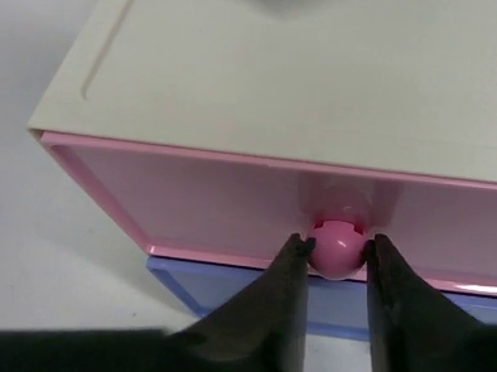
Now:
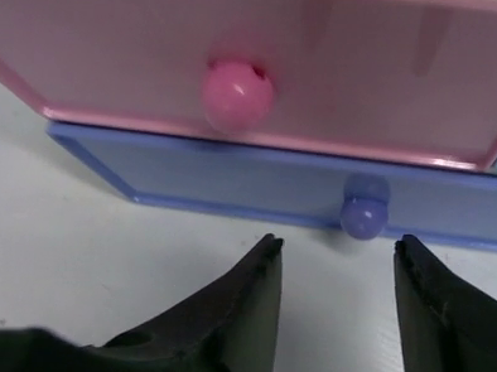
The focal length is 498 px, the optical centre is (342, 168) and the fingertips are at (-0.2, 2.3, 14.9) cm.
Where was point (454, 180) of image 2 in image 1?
out of view
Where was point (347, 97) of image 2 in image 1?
[427, 245]
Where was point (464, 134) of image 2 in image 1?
out of view
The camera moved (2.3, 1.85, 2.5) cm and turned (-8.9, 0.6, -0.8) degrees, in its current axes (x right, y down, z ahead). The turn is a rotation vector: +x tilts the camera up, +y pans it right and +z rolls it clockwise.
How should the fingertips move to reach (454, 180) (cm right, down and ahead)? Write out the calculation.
In image 1: out of view, so can't triangulate
Depth ≈ 15.8 cm
Right of the camera = (x - centre x) · depth / focal length = (454 - 342) · 15.8 / 498 = 3.6 cm
Down from the camera = (y - centre y) · depth / focal length = (180 - 168) · 15.8 / 498 = 0.4 cm
Offset = (right, down, depth) - fingertips = (3.6, 0.4, 15.8) - (-0.2, 2.3, 14.9) = (3.8, -1.9, 0.9) cm
If I closed now, would that point be between the fingertips? no
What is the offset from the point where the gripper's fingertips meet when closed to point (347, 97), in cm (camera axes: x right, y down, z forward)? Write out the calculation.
In image 1: (427, 245)
Lens distortion: small
Without the rotation = (427, 245) rotated by (8.9, -0.6, 0.8) degrees = (420, 168)
Parallax in x = 420 - 347 = 73 px
Pixels from centre = 420 - 342 = 78 px
Depth = (focal length · move right - pixels from centre · move ahead) / parallax = (498 · 2.3 - 78 · 2.5) / 73 = (1145.4 - 195) / 73 = 950.4 / 73 = 13.0 cm
Right of the camera = (x - centre x) · depth / focal length = (347 - 342) · 13.0 / 498 = 0.1 cm
Down from the camera = (y - centre y) · depth / focal length = (97 - 168) · 13.0 / 498 = -1.9 cm
Offset = (right, down, depth) - fingertips = (0.1, -1.9, 13.0) - (-0.2, 2.3, 14.9) = (0.3, -4.2, -1.9) cm
If I closed now, would that point be between the fingertips? no
